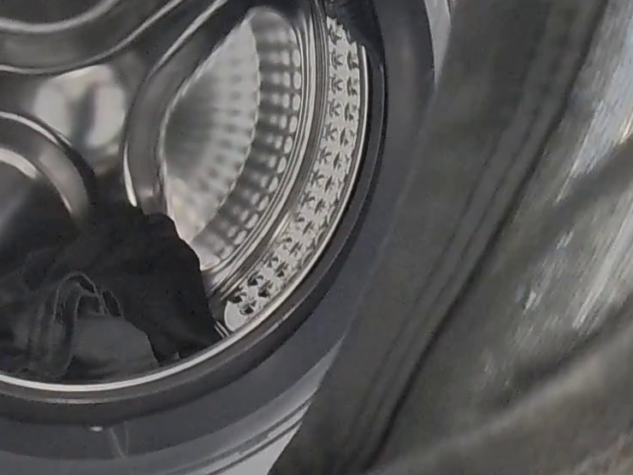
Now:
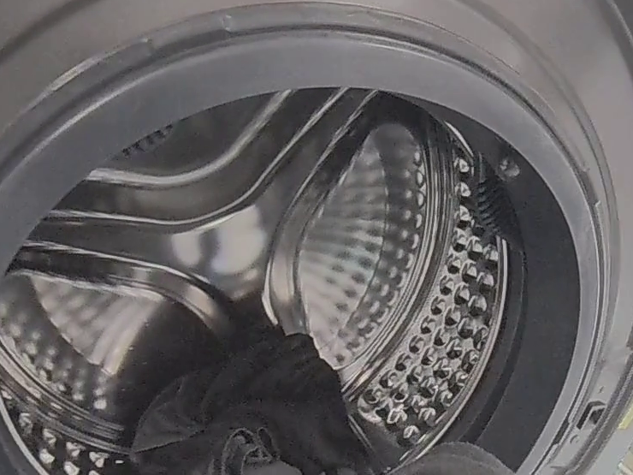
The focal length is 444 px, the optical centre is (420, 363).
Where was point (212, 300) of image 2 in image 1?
[70, 167]
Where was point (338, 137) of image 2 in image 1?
[215, 6]
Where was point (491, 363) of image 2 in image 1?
[354, 195]
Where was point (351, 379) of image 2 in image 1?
[217, 283]
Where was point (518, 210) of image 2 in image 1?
[377, 3]
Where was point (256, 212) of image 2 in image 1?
[123, 71]
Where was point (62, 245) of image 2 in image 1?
out of view
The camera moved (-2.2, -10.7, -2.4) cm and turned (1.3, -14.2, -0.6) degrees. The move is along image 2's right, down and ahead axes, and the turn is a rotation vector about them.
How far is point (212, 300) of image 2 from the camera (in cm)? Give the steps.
Match in image 1: (70, 167)
Lens distortion: too large to triangulate
Depth by eye ~ 39.4 cm
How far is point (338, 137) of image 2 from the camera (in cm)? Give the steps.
Match in image 1: (215, 6)
Lens distortion: too large to triangulate
Depth by eye ~ 38.9 cm
